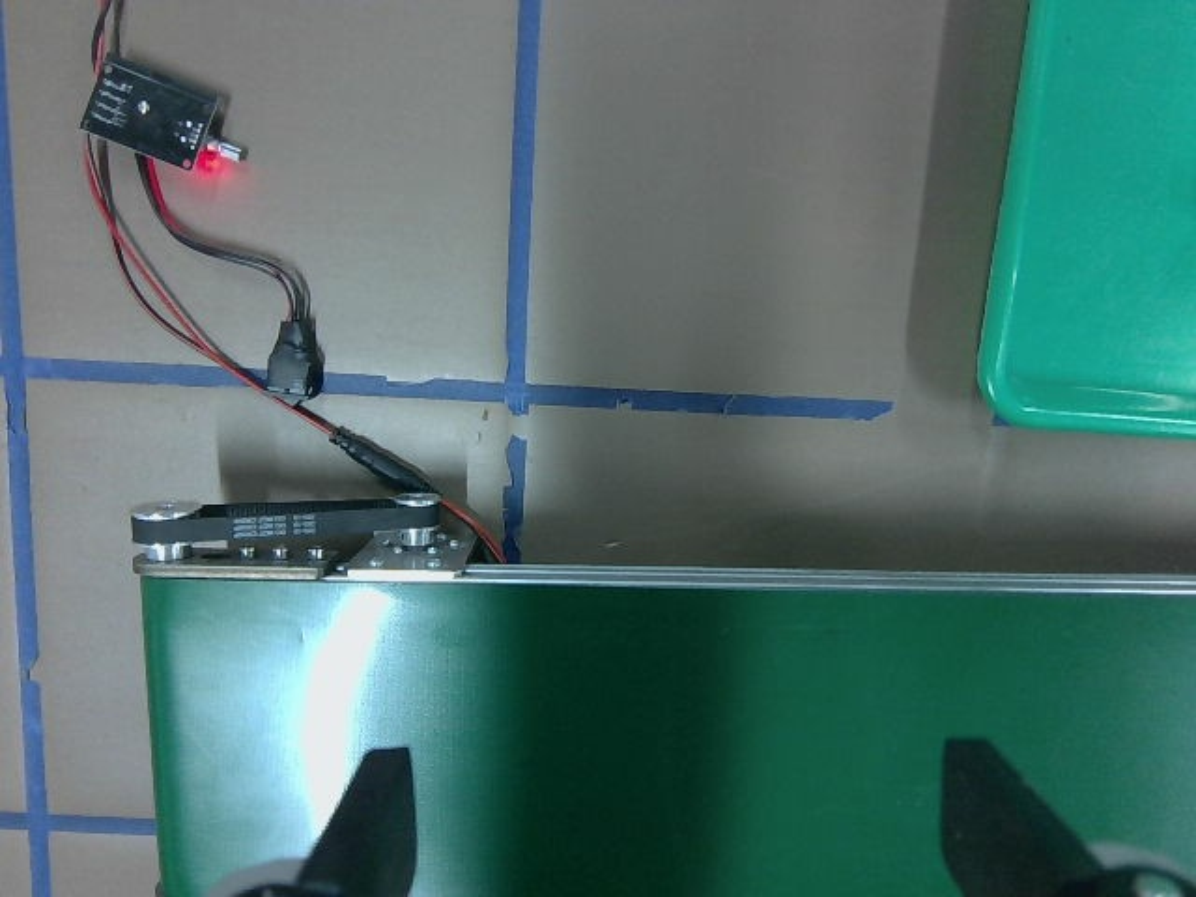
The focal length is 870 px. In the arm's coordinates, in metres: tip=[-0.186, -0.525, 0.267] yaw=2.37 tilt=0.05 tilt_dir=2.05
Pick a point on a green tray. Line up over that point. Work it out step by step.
Green tray: at (1090, 318)
Where the gripper would land: (608, 497)
Gap right in the image ~ 0.237 m
Gap up in the image ~ 0.084 m
Image right, in the arm's axes = (cos(yaw), sin(yaw)) = (cos(2.37), sin(2.37)) = (-0.717, 0.697)
Image up, in the arm's axes = (-sin(yaw), cos(yaw)) = (-0.697, -0.717)
Move = gap right * image right + gap up * image up = 0.237 * (-0.717, 0.697) + 0.084 * (-0.697, -0.717) = (-0.228, 0.105) m
Goal = tip + move = (-0.186, -0.525) + (-0.228, 0.105) = (-0.414, -0.420) m
Distance to move = sqrt((-0.228)**2 + 0.105**2) = 0.251 m
Lined up already (within 0.02 m)? 0.251 >= 0.02, so no
